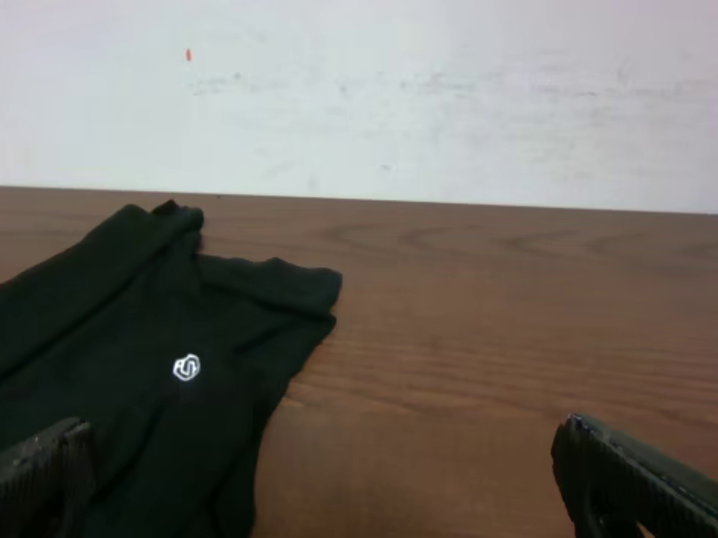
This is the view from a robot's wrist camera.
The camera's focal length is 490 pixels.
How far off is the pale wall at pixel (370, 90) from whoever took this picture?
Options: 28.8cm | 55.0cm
55.0cm
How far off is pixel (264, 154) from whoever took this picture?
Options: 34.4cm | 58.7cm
58.7cm
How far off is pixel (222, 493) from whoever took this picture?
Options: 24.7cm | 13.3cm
24.7cm
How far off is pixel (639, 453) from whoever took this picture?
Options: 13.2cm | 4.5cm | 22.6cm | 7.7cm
7.7cm
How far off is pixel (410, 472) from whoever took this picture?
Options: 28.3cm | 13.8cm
28.3cm
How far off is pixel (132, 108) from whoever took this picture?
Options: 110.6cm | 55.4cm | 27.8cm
55.4cm
